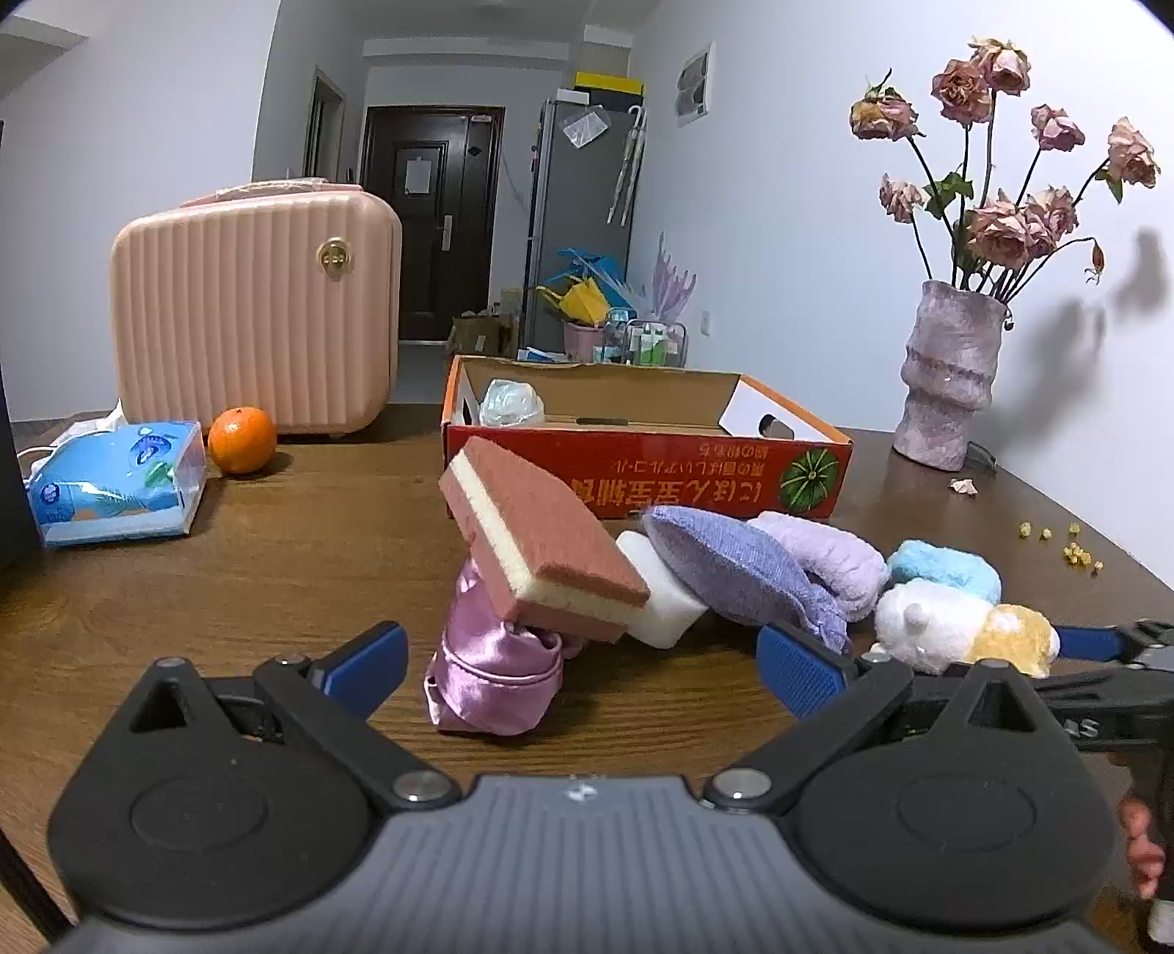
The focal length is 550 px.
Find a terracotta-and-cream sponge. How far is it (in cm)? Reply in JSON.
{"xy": [540, 547], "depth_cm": 20.8}
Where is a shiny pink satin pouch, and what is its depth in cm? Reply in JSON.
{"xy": [496, 672], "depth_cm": 19.9}
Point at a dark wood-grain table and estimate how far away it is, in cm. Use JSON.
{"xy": [294, 558], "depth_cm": 31.3}
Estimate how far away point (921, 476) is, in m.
0.583
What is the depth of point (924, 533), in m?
0.437
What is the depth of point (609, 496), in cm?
39.5
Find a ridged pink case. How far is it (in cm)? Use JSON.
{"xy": [257, 323], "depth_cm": 41.5}
